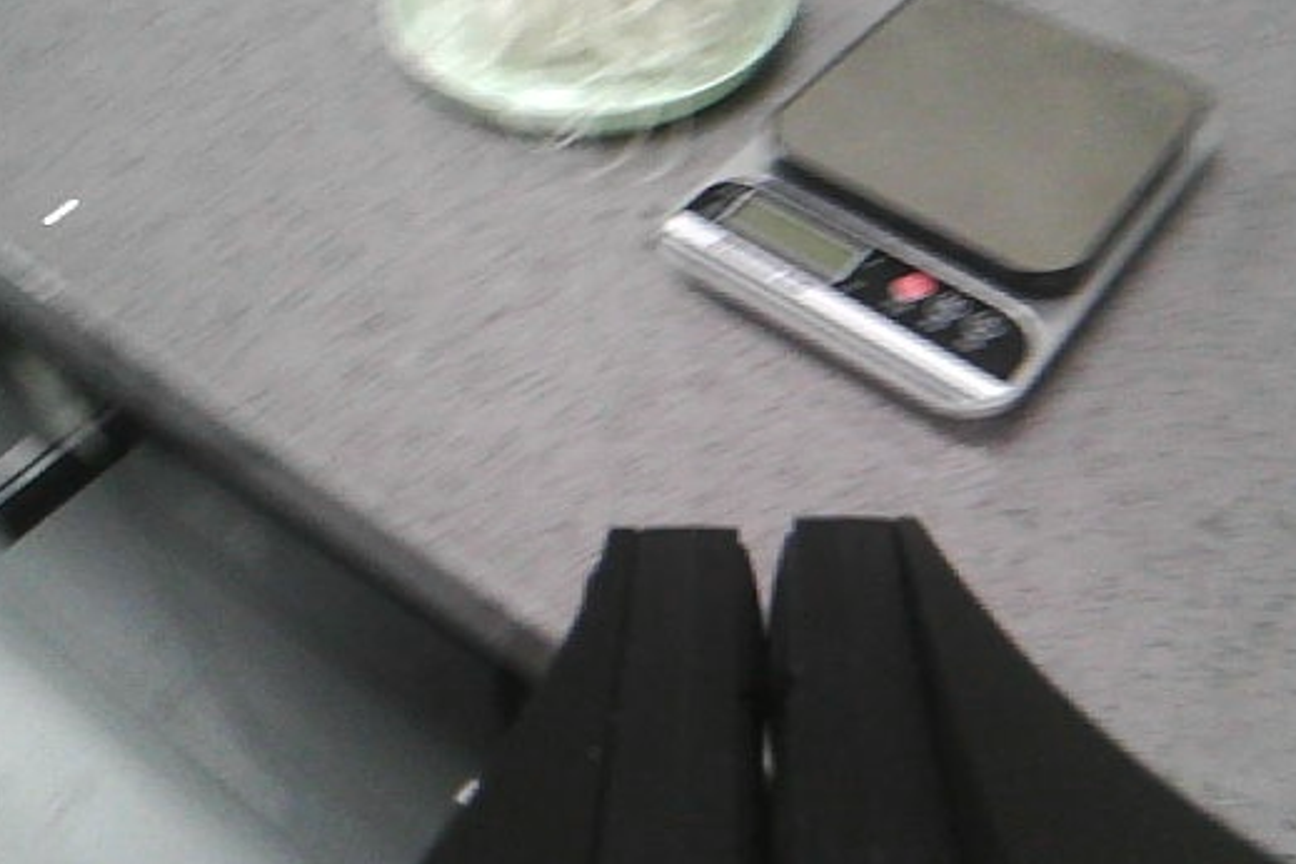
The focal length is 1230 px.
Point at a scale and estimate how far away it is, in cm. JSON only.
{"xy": [947, 198], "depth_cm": 45.0}
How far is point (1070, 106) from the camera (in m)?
0.491
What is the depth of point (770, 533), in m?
0.390
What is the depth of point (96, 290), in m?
0.452
